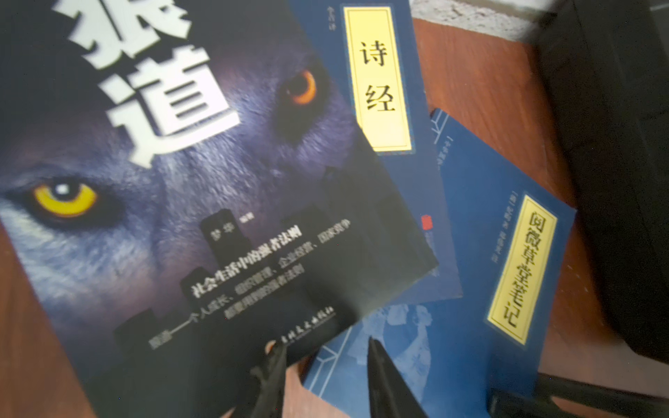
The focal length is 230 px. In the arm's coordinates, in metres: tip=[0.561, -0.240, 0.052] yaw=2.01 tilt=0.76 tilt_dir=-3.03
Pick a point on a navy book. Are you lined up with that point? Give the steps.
Navy book: pixel (361, 35)
Going straight down, the gripper lands at: (326, 342)
Offset right in the picture ≈ 0.019 m
Offset up in the picture ≈ 0.154 m
Picture right, in the arm's axes = (cos(yaw), sin(yaw)) = (cos(2.01), sin(2.01)) = (-0.425, 0.905)
Picture up, in the arm's axes = (-sin(yaw), cos(yaw)) = (-0.905, -0.425)
Move = offset right × picture right + offset up × picture up = 0.019 × (-0.425, 0.905) + 0.154 × (-0.905, -0.425) = (-0.147, -0.048) m
New position = tip + move = (0.561, -0.240) + (-0.147, -0.048) = (0.414, -0.288) m
Length of the move = √((-0.147)² + (-0.048)²) = 0.155 m
Lined up (within 0.02 m)? 0.155 ≥ 0.02, so no
